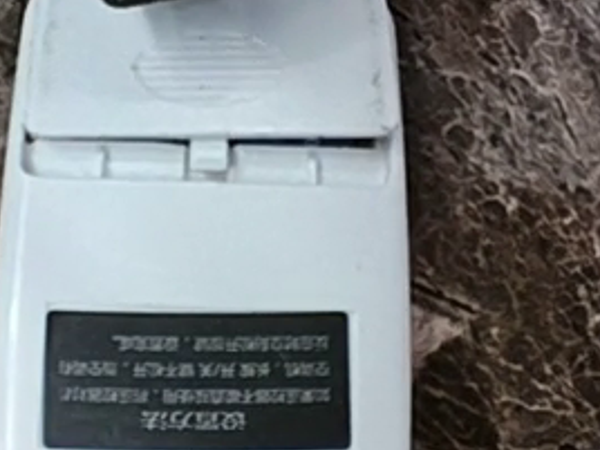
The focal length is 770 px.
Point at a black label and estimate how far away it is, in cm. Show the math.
Location: (135, 381)
Edge pixels: (45, 381), (348, 383)
Span in the image = √((348 - 45)² + (383 - 381)²) = 303 px
Real span ≈ 3.7 cm
Depth = focal length × real span / span in the image = 770 × 3.7 / 303 = 9.4 cm
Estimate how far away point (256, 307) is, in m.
0.092
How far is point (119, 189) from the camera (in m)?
0.097
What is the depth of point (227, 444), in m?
0.087
